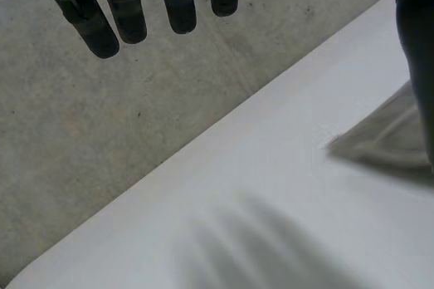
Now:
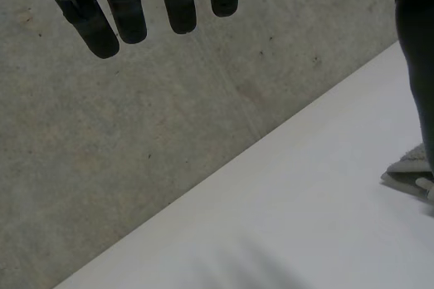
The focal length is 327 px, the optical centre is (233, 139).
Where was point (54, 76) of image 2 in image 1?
[32, 31]
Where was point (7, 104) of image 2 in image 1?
out of view
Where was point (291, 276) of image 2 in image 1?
[287, 212]
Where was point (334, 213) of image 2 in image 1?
[329, 151]
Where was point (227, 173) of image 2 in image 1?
[220, 129]
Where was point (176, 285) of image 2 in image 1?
[170, 232]
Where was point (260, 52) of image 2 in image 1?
[250, 3]
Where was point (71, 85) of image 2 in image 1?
[51, 40]
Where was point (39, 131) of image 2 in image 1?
[21, 90]
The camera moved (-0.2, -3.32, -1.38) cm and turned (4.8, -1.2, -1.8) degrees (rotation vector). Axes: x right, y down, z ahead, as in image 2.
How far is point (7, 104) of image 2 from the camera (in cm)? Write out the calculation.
Match in image 1: out of view, so can't triangulate
Depth by eye ≈ 53.3 cm
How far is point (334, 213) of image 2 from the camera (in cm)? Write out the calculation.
Match in image 1: (329, 151)
Lens distortion: small
Without the rotation = (329, 151) rotated by (-4.8, 1.2, 1.8) degrees = (336, 182)
Parallax in y = 182 - 213 = -31 px
Pixels from centre = 182 - 139 = 43 px
Depth = (focal length × move down - pixels from centre × move ahead) / parallax = (327 × (-3.32) - 43 × (-1.38)) / (-31) = (-1085.64 - (-59.34)) / (-31) = -1026.3 / (-31) = 33.1 cm
